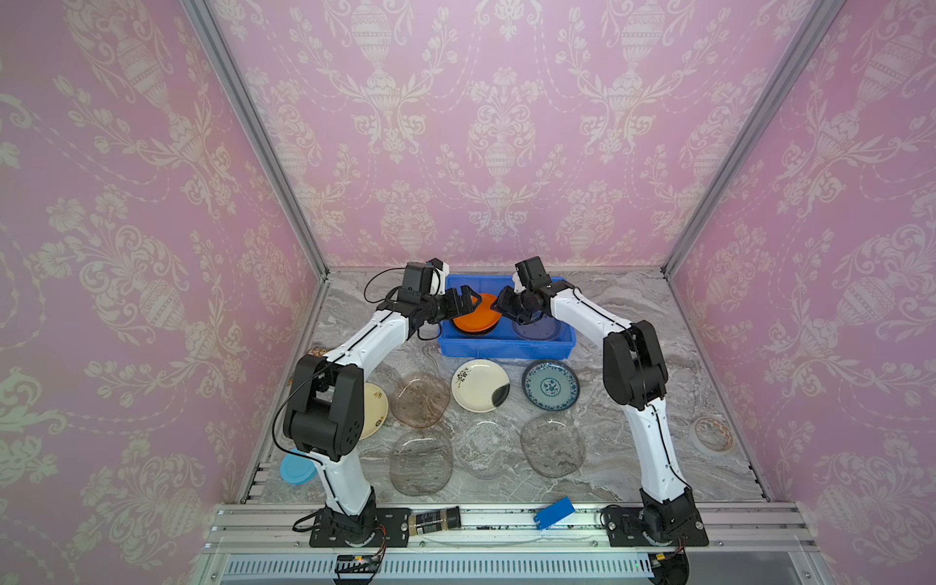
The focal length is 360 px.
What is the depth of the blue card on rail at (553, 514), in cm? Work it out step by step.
Edges: (534, 523), (572, 504)
Real size ≈ 8.9 cm
Size in pixels = sqrt((572 - 534)^2 + (523 - 504)^2) = 42 px
Distance = focal length * real size / size in pixels = 360 * 8.9 / 42 = 76.3 cm
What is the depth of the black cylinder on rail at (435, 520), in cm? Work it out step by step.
Edges: (409, 525), (461, 516)
Real size ≈ 10.7 cm
Size in pixels = sqrt((461 - 409)^2 + (525 - 516)^2) = 53 px
Distance = focal length * real size / size in pixels = 360 * 10.7 / 53 = 72.7 cm
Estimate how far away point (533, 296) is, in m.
0.805
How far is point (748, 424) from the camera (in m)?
0.918
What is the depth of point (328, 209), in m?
1.089
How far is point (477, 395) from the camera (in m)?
0.940
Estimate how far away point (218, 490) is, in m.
0.793
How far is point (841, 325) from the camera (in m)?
0.689
